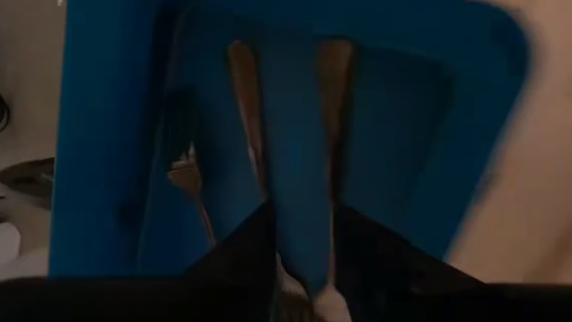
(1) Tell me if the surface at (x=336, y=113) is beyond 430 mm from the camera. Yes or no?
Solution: no
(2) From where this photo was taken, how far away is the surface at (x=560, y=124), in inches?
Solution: Approximately 5.6 in.
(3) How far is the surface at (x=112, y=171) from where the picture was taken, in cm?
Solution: 19.7 cm or so.
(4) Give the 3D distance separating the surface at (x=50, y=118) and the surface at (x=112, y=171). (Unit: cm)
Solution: Roughly 156.9 cm.
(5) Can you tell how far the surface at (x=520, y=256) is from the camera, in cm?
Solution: The depth is 15.7 cm.
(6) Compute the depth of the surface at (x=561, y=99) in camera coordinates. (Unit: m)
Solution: It's about 0.142 m away.
